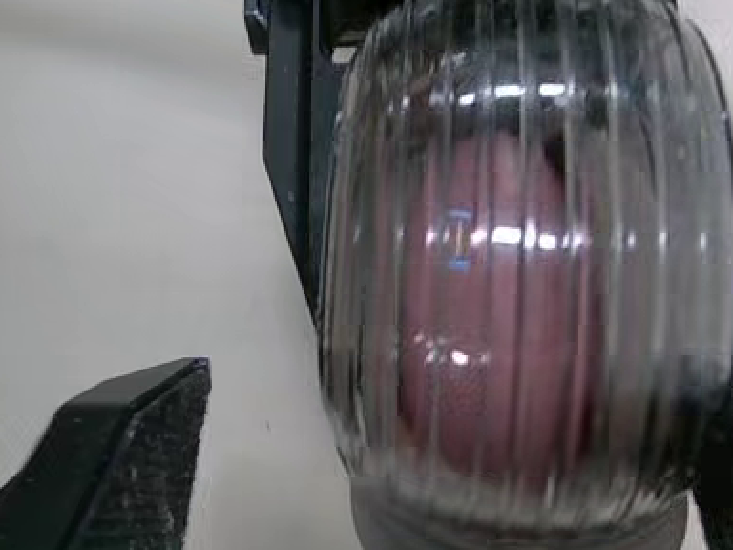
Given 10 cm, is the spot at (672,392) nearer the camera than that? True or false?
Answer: True
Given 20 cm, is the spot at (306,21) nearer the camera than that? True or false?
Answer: True
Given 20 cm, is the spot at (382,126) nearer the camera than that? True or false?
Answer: True
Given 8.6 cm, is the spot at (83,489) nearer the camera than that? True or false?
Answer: True
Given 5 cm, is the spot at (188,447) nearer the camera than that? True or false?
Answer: False
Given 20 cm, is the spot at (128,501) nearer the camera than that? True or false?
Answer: True
